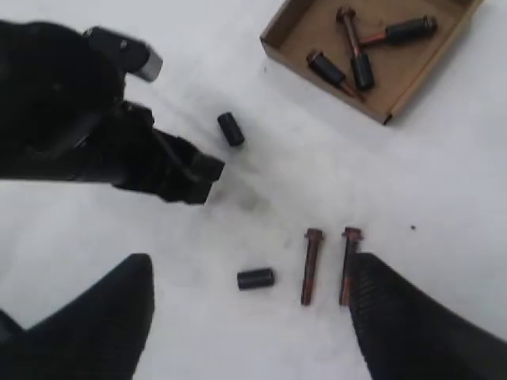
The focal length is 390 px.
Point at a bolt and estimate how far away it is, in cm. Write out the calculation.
Position in the image: (314, 235)
Endpoints: (310, 304), (315, 228)
Size in the image = sqrt((315 - 310)**2 + (304 - 228)**2) = 76 px
Actual size ~ 7.2 cm
Depth = focal length * actual size / size in the image = 390 * 7.2 / 76 = 36.9 cm
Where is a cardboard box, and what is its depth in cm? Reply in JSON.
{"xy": [303, 25], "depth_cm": 42.3}
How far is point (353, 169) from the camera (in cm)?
38.9
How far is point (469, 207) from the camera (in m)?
0.362
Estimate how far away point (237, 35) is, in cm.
44.0
